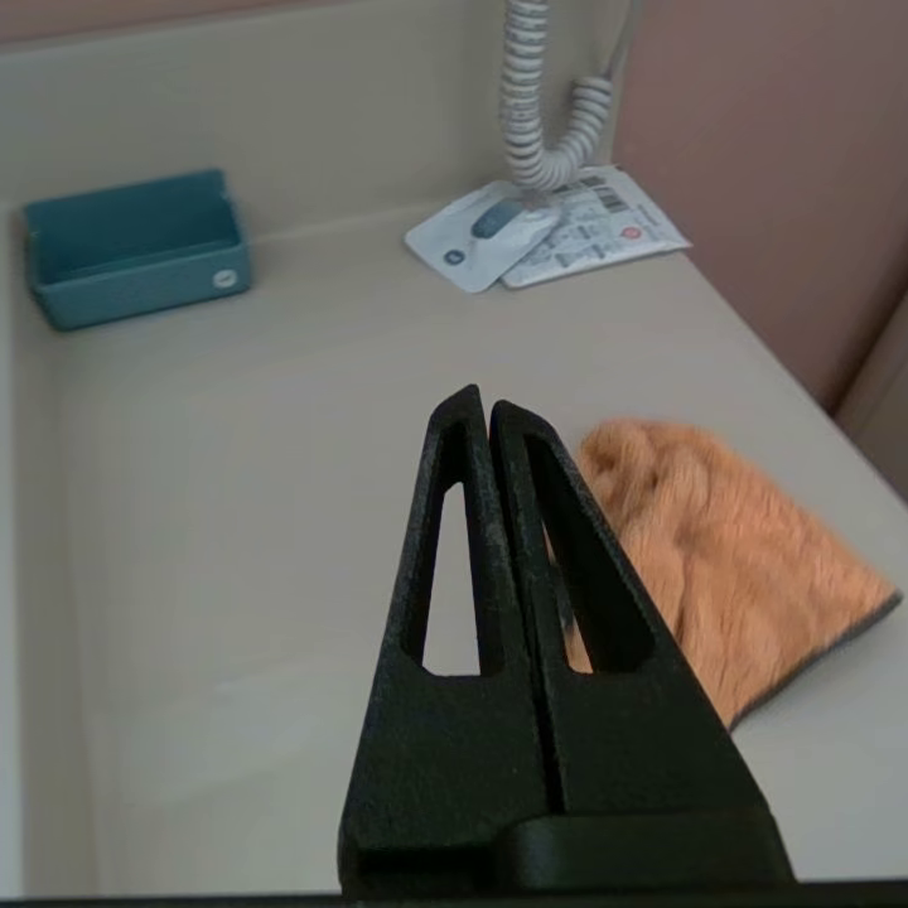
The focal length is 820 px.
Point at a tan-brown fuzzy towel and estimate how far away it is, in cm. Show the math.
Location: (764, 590)
Opposite edges: (636, 421), (813, 659)
Size in the image = √((813 - 636)² + (659 - 421)²) = 297 px
Physical size ≈ 11.6 cm
Depth = focal length · physical size / size in the image = 820 · 11.6 / 297 = 32.0 cm
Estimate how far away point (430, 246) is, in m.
0.495
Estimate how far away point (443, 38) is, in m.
0.427
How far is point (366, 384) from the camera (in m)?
0.425
